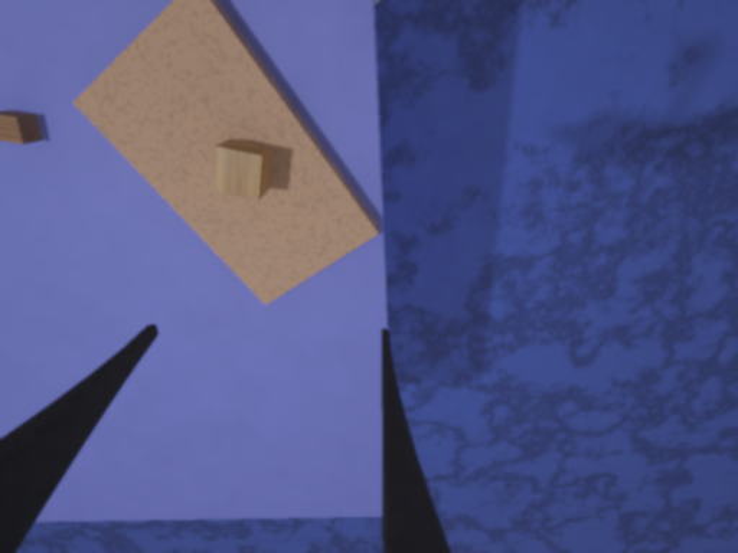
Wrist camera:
> Is the block at (19, 127) still farther away than 18 inches along the line the tool tip is pointing? Reply YES or NO.
NO
> Find the distance between the box at (211, 102) and the camera. Tell me briefly.
The box at (211, 102) is at a depth of 13.4 inches.
> left or right of the jaws: the block at (19, 127)
Answer in a sentence.
The lateral correction needed for the block at (19, 127) is to the left.
> Lining up with the box at (211, 102) — what's the left/right and up/down move for the gripper? Answer in a sentence.
For a straight-on approach to the box at (211, 102), shift the end effector 4.2 inches to the left and 2.3 inches up.
> To center the gripper on the point at (190, 138), go left or right? Answer in a sentence.
The lateral correction needed for the point at (190, 138) is to the left.
> how far the point at (313, 147) from gripper fingers
Answer in a sentence.
From the fingertips, the distance to the point at (313, 147) comes to 9.9 inches.
